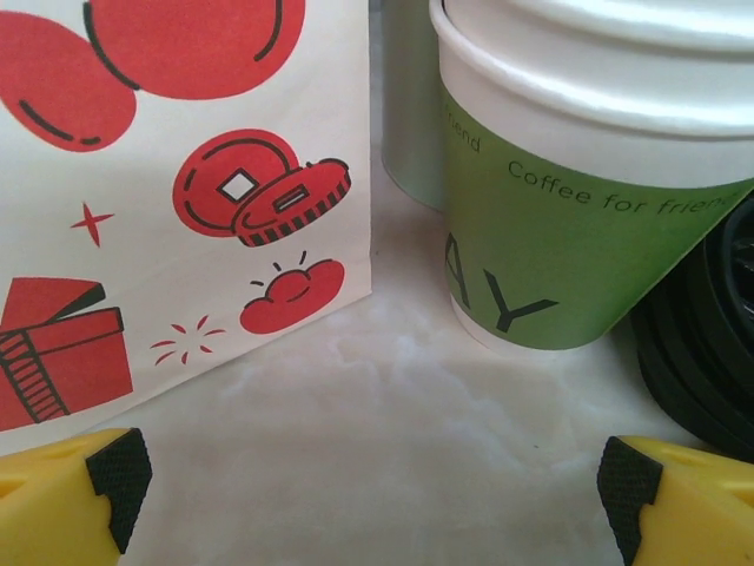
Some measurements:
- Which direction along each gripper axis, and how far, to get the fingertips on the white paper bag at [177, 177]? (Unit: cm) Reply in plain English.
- Reaching the white paper bag at [177, 177] means the fingers travel 4.7 centimeters to the left, 4.7 centimeters up and 4.1 centimeters forward.
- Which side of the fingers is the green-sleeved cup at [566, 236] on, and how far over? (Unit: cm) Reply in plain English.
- Taken left-right from the claw, the green-sleeved cup at [566, 236] is located 4.6 centimeters to the right.
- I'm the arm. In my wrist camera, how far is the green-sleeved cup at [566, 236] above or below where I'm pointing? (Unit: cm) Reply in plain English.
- In the gripper's frame, the green-sleeved cup at [566, 236]'s up/down displacement from the approach line is 3.5 centimeters up.
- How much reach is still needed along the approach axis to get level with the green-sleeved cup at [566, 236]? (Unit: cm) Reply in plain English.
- The gripper's remaining advance to be level with the green-sleeved cup at [566, 236] is 3.5 centimeters.
